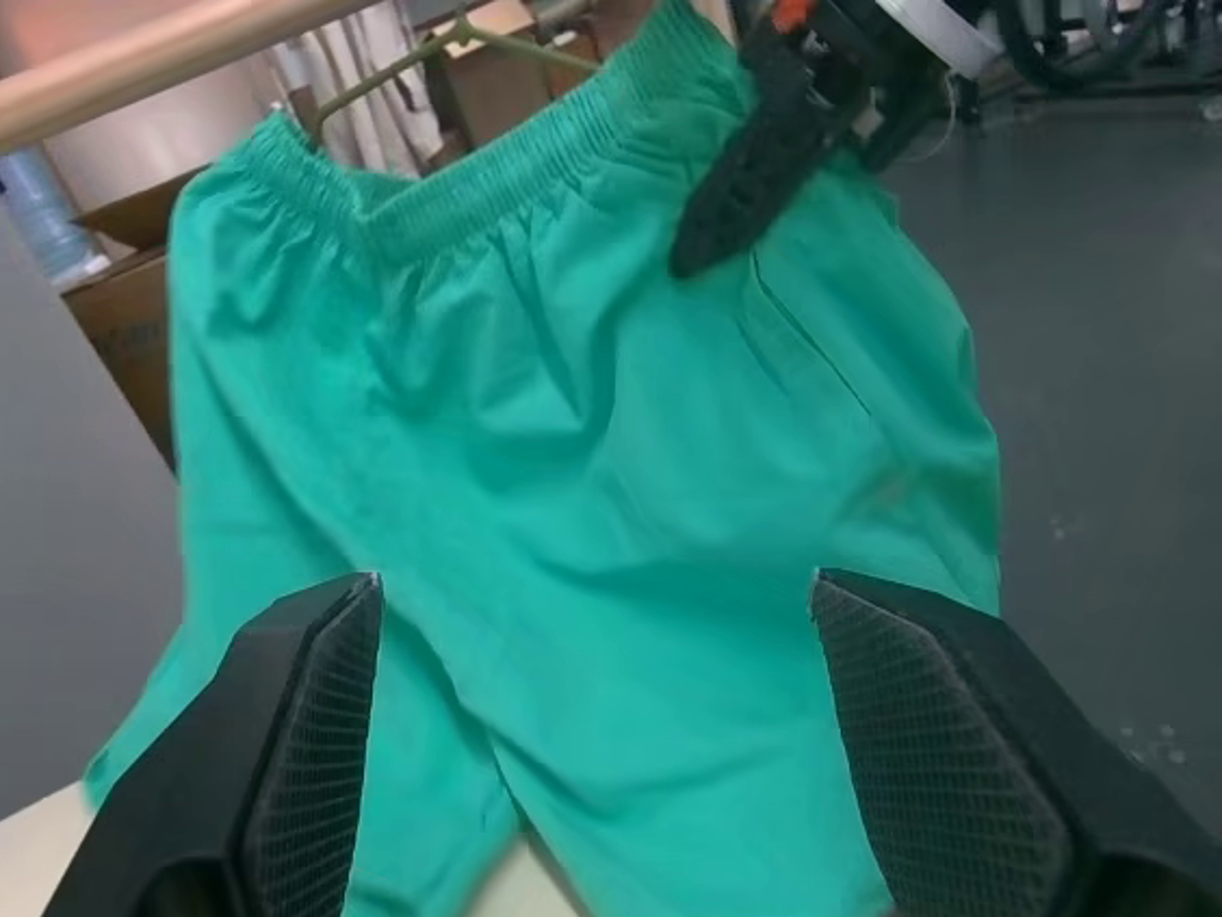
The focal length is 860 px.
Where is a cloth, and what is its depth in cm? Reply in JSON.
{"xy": [449, 380], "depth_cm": 33.6}
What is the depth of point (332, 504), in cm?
32.3
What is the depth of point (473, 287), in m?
0.320
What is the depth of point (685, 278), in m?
0.299
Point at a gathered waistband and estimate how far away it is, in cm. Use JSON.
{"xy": [410, 217], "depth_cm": 32.0}
